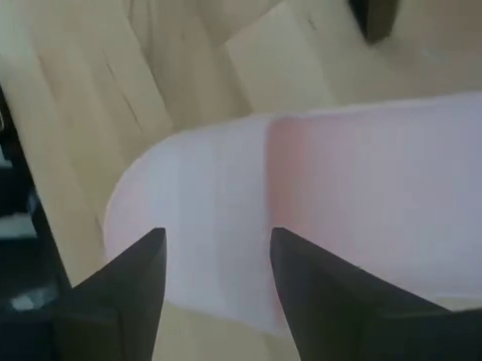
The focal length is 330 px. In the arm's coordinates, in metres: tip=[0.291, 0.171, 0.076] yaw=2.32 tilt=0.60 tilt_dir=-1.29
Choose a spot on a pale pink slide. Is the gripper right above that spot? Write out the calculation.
Pale pink slide: pixel (383, 178)
Spot straight below the gripper: (256, 222)
Error right in the image ≈ 0.044 m
Error up in the image ≈ 0.018 m
Image right, in the arm's axes = (cos(yaw), sin(yaw)) = (cos(2.32), sin(2.32)) = (-0.681, 0.732)
Image up, in the arm's axes = (-sin(yaw), cos(yaw)) = (-0.732, -0.681)
Move = error right · image right + error up · image up = 0.044 · (-0.681, 0.732) + 0.018 · (-0.732, -0.681) = (-0.043, 0.020) m
Target = tip + move = (0.291, 0.171) + (-0.043, 0.020) = (0.248, 0.191) m
Length of the move = √((-0.043)² + 0.020²) = 0.047 m
Lined up (within 0.02 m)? 0.047 ≥ 0.02, so no
